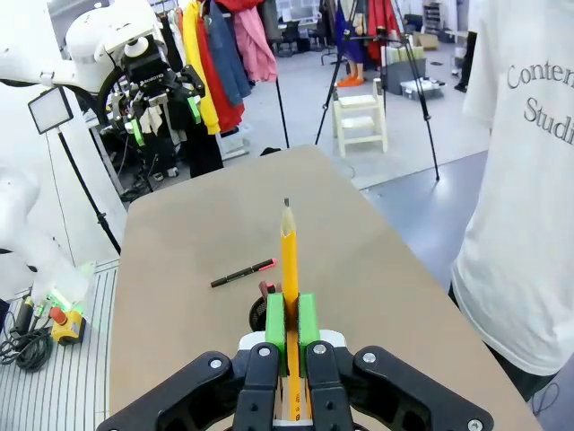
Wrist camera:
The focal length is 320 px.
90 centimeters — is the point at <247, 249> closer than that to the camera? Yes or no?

Yes

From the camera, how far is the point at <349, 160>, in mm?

2720

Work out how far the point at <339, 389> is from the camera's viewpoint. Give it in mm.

100

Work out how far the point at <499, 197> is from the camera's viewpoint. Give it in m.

0.454

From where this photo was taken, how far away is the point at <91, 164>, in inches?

69.7

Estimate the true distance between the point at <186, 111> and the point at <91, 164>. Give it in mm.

697

